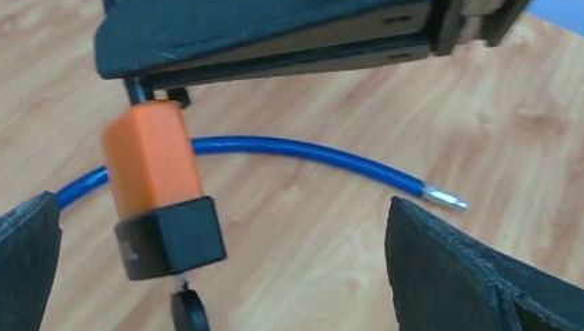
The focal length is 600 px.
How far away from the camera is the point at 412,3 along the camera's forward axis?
114 millimetres

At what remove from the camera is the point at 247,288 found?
1.271 ft

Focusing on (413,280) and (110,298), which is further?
(110,298)

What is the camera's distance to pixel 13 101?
0.46m

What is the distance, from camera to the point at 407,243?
5.38 inches

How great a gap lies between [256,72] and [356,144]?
1.119 ft

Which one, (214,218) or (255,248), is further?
(255,248)

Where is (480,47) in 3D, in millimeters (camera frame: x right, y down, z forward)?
(180, -115, 595)

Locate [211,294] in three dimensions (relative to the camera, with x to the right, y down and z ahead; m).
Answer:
(-0.052, 0.082, 0.380)

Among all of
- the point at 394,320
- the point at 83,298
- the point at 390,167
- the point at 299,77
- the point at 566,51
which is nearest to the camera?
the point at 83,298

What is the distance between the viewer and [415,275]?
13.1 cm

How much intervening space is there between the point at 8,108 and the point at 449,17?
1.374ft

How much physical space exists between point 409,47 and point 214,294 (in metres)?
0.27

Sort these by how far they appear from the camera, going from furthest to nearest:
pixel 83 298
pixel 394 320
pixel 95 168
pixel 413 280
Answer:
pixel 95 168 → pixel 394 320 → pixel 83 298 → pixel 413 280

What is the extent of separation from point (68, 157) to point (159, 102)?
0.32m

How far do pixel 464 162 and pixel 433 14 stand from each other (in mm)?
376

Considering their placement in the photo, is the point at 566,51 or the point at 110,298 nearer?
the point at 110,298

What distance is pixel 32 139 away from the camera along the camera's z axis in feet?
1.43

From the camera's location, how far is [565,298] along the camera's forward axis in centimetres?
9.3

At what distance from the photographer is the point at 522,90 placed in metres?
0.56

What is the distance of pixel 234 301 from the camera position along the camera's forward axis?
380 millimetres

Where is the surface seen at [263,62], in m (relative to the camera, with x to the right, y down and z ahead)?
(-0.007, -0.025, 0.147)

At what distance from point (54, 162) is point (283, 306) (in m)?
0.20
